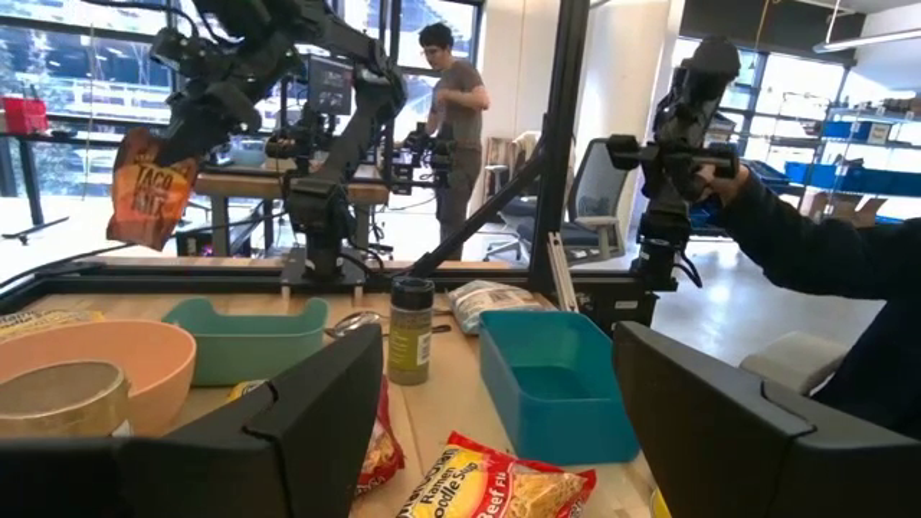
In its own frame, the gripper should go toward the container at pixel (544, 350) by 8.2cm right and 22.4cm down.
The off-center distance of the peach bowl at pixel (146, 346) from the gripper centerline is 28.6cm left.
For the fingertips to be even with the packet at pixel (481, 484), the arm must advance 13.6cm.
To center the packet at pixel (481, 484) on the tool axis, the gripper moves 0.1cm right and 17.9cm down.
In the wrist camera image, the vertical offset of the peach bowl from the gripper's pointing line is 14.8cm down.
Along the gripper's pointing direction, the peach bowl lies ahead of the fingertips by 25.5cm.
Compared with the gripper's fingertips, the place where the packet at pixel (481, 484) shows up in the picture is lower.
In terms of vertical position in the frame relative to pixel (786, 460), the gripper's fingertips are further up.
